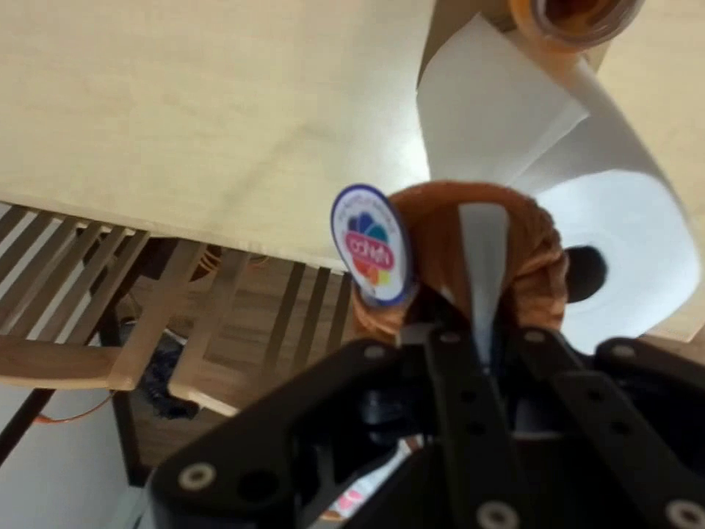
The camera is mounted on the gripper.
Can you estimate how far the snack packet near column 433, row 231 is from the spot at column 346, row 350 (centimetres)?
4.8 cm
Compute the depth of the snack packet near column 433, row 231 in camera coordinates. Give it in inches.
5.9 in
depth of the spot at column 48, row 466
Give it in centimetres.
213.1 cm
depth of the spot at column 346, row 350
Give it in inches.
4.8 in
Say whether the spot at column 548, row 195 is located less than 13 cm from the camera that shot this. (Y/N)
N
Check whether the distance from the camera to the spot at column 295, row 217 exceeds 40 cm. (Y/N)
Y
